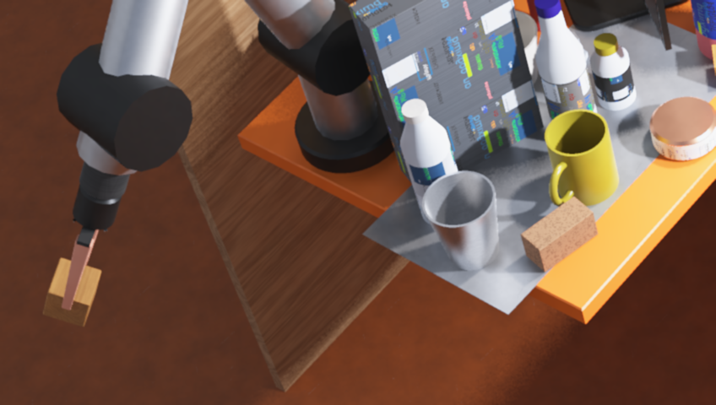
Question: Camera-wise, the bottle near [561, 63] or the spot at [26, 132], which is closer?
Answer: bottle near [561, 63]

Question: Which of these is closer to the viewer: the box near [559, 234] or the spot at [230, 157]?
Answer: box near [559, 234]

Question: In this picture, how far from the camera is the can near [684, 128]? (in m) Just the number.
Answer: 2.92

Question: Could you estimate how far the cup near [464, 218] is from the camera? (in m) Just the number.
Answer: 2.92

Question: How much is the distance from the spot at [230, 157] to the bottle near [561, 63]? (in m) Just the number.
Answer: 0.65

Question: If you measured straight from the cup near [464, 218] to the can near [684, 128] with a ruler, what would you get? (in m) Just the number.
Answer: 0.30

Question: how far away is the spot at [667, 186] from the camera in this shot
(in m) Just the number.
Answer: 2.91

